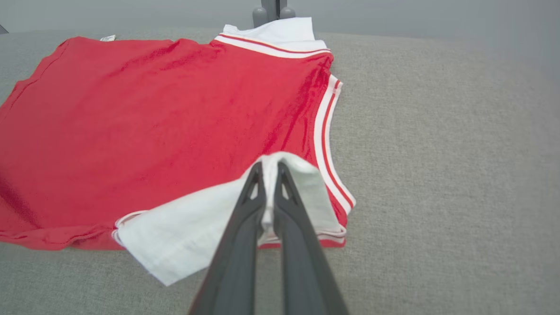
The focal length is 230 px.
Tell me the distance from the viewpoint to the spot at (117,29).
0.380 m

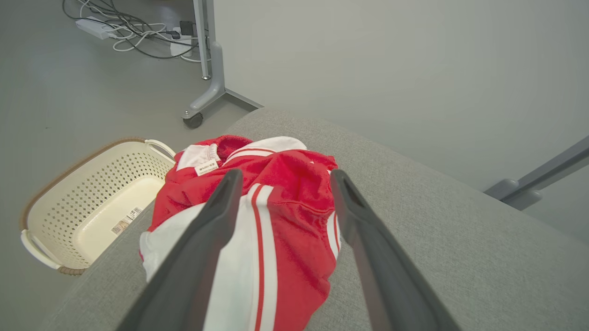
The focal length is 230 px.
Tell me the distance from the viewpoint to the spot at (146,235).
0.201 m

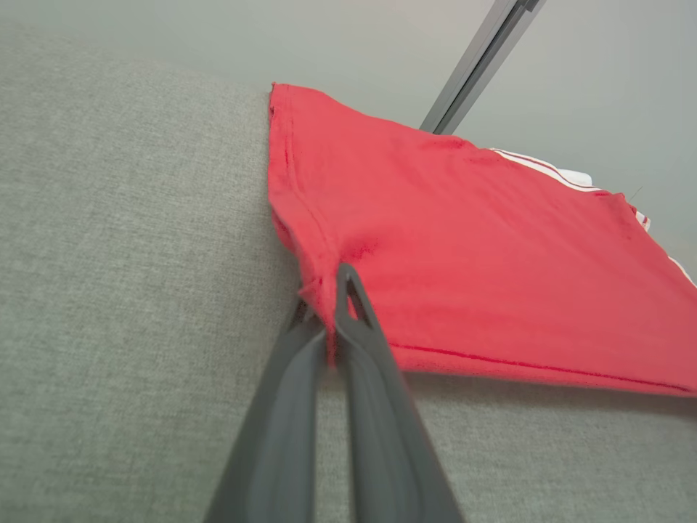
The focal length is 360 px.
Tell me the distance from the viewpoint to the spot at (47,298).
0.124 m

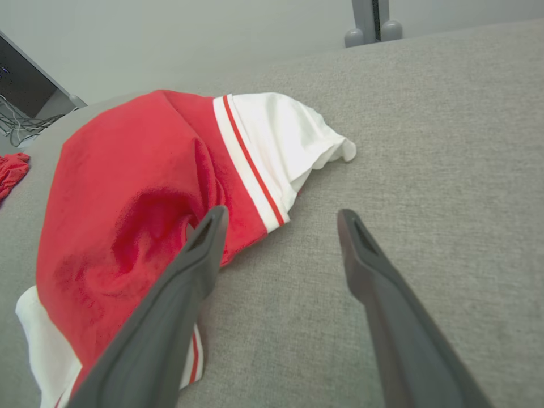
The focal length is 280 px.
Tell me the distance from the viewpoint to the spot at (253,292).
0.178 m

